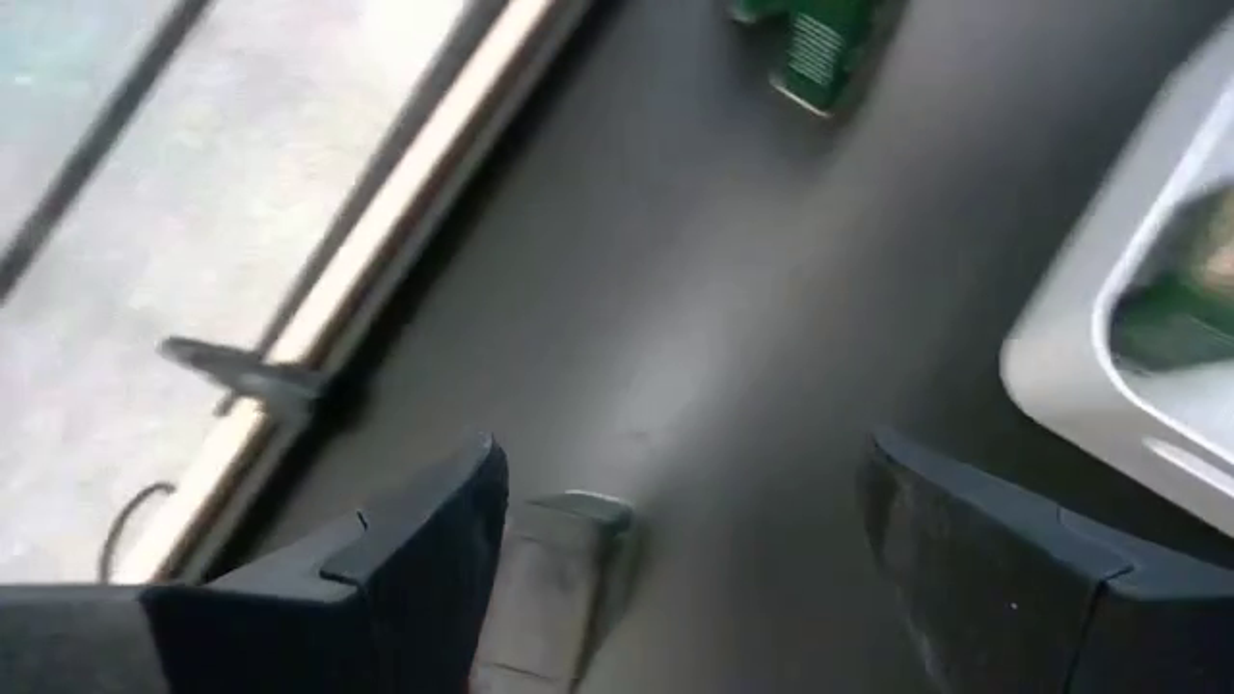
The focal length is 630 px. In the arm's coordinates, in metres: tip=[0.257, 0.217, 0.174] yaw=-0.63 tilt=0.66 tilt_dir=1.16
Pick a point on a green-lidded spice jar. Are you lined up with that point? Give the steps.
Green-lidded spice jar: pixel (1171, 330)
Going straight down, the gripper lands at: (713, 507)
Gap right in the image ≈ 0.152 m
Gap up in the image ≈ 0.050 m
Image right, in the arm's axes = (cos(yaw), sin(yaw)) = (cos(-0.63), sin(-0.63)) = (0.808, -0.589)
Image up, in the arm's axes = (-sin(yaw), cos(yaw)) = (0.589, 0.808)
Move = gap right × image right + gap up × image up = 0.152 × (0.808, -0.589) + 0.050 × (0.589, 0.808) = (0.152, -0.049) m
Goal = tip + move = (0.257, 0.217) + (0.152, -0.049) = (0.409, 0.168) m
Length of the move = √(0.152² + (-0.049)²) = 0.160 m
Lined up (within 0.02 m)? 0.160 ≥ 0.02, so no
